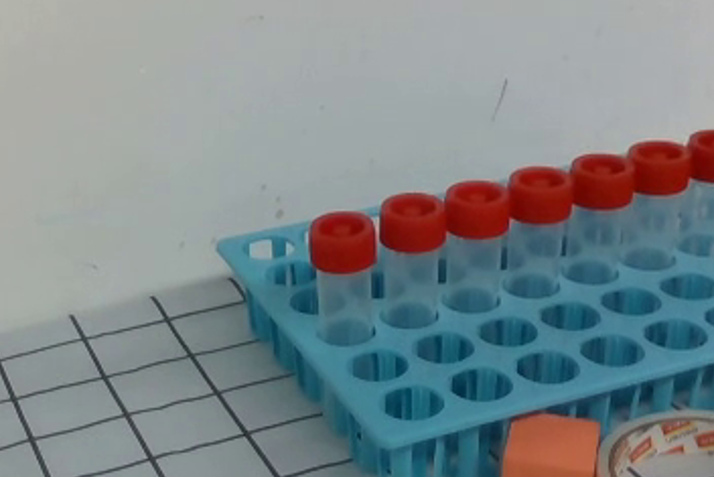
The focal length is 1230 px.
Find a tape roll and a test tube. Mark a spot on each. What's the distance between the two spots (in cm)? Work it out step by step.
Tape roll: at (696, 433), depth ≈ 54.6 cm
Test tube: at (341, 236), depth ≈ 53.7 cm
Offset across the image ≈ 17.9 cm
Depth offset = 54.6 - 53.7 = 0.9 cm
Distance = √(offset across the image² + depth offset²) = √(17.9² + 0.9²) = 17.9 cm
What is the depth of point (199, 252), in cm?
68.4
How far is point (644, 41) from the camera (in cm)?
74.5
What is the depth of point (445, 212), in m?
0.54
